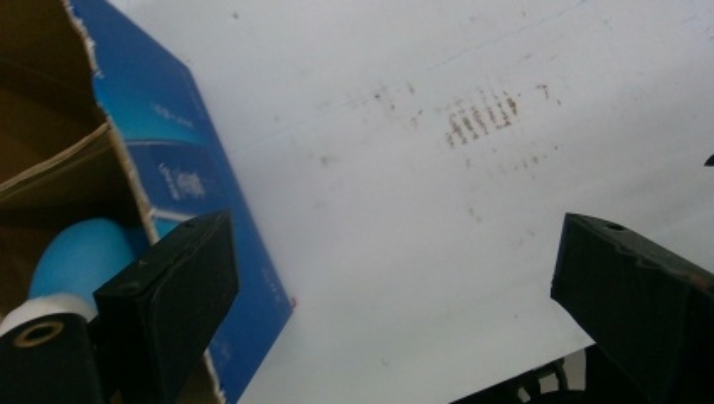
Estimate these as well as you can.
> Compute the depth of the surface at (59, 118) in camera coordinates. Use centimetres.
28.6 cm.
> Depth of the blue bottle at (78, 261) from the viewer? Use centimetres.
17.1 cm.
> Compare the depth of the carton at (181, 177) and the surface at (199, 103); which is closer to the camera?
The carton at (181, 177).
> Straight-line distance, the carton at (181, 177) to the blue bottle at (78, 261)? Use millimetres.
71 mm.
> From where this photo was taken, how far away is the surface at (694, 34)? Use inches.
13.3 in.
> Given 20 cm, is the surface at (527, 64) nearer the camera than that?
No.
